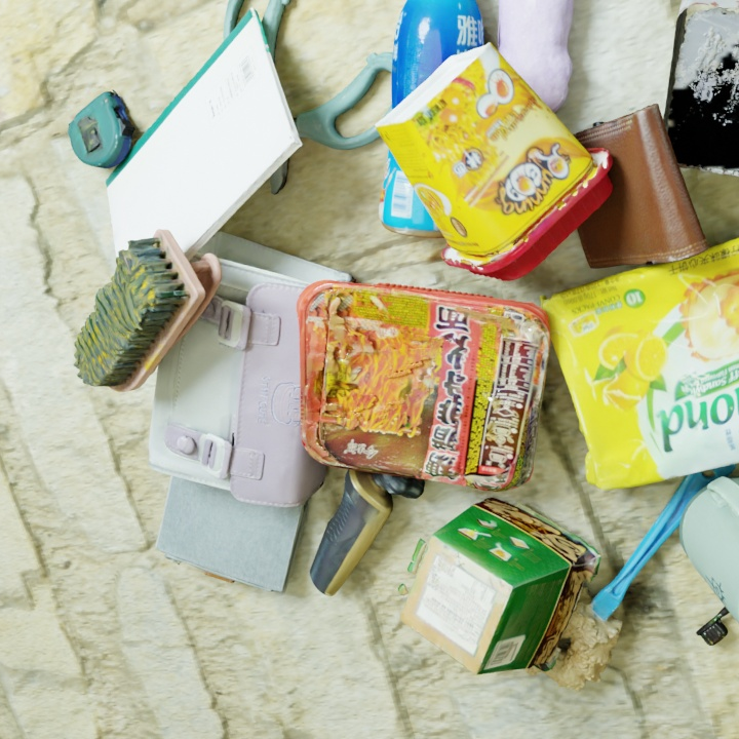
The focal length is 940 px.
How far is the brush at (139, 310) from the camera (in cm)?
70.3
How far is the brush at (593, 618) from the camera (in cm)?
76.4
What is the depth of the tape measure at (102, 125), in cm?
78.5
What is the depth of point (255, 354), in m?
0.730
